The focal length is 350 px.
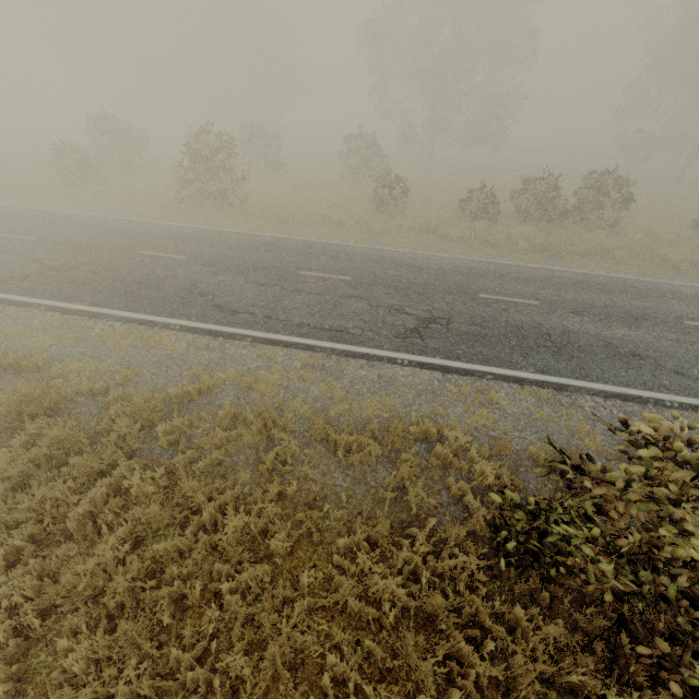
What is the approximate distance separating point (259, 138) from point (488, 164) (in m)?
23.6

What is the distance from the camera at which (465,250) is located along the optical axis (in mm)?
15055

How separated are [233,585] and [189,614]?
1.90 feet

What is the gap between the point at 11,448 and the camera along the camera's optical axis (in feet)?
19.2

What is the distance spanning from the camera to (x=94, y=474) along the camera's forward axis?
565cm

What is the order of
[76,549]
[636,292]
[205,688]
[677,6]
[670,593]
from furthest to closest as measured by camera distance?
[677,6] > [636,292] > [76,549] > [205,688] > [670,593]

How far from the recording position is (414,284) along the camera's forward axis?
11328 millimetres

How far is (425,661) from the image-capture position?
3979 millimetres

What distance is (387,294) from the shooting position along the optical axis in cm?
1067

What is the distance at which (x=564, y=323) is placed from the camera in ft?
32.1

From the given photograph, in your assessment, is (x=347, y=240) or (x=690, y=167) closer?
(x=347, y=240)

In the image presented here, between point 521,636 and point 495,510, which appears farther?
point 495,510

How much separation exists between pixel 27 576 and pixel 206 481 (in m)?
2.17

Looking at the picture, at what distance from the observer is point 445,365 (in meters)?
8.18

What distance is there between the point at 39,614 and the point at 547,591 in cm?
645

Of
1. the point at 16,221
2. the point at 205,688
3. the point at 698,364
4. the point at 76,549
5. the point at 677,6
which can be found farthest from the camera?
the point at 677,6

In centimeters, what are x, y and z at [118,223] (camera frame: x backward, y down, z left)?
(-1486, -536, 982)

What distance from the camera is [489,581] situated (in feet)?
15.8

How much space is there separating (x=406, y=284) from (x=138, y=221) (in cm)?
1238

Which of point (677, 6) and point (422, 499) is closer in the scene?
point (422, 499)

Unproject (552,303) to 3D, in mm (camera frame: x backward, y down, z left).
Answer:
(-10766, -1430, -6241)
